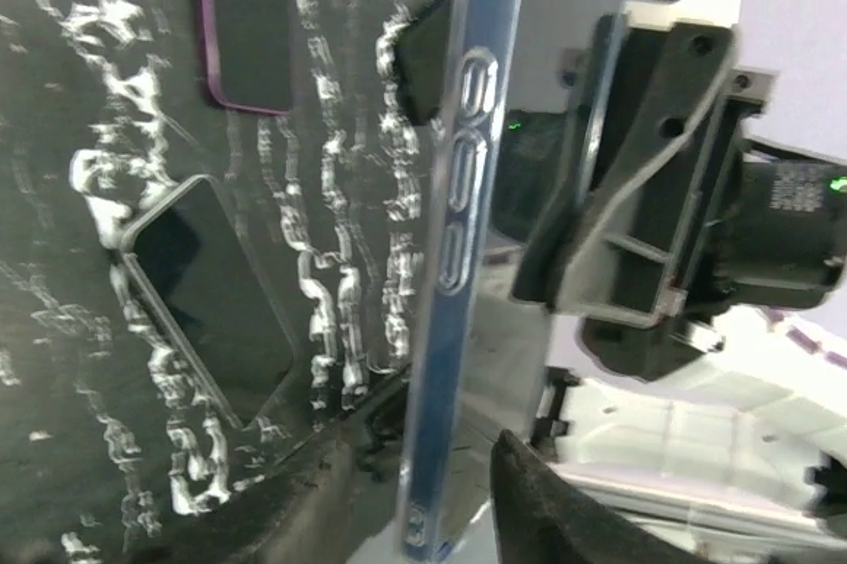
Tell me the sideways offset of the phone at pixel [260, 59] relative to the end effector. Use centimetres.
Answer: Left by 9.8 cm
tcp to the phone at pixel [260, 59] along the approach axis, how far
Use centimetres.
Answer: Around 29.4 cm
